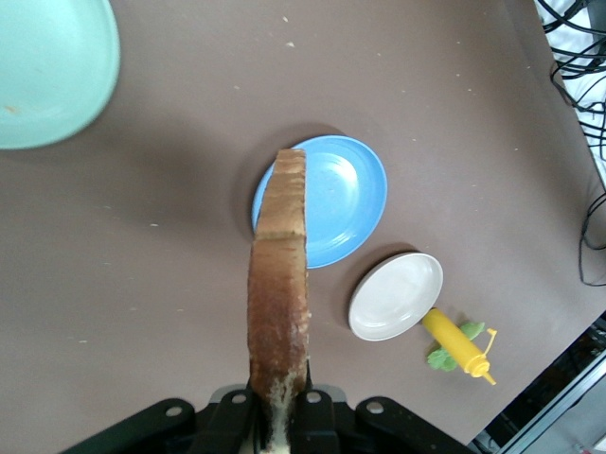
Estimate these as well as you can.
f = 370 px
Input: Is it the surface at x=338, y=263 or the surface at x=230, y=48 that's closer to the camera?
Output: Of the surface at x=338, y=263 and the surface at x=230, y=48, the one in front from the camera's view is the surface at x=230, y=48.
Input: Would the surface at x=579, y=25 be farther from the viewpoint than the surface at x=541, y=168? Answer yes or no.
Output: No
Input: what is distance of the surface at x=167, y=325 to the camera
[mm]
Output: Seen from the camera, the surface at x=167, y=325 lies at a depth of 528 mm.
Input: Checking: how far is the surface at x=588, y=321 from my camera right now in mm?
Output: The range from the camera to the surface at x=588, y=321 is 1209 mm.
Input: Depth to the surface at x=417, y=84, please. [mm]
Output: The depth of the surface at x=417, y=84 is 497 mm.
Input: For the log: distance between the surface at x=338, y=263 and the surface at x=230, y=48 in mm?
Output: The surface at x=338, y=263 and the surface at x=230, y=48 are 356 mm apart.
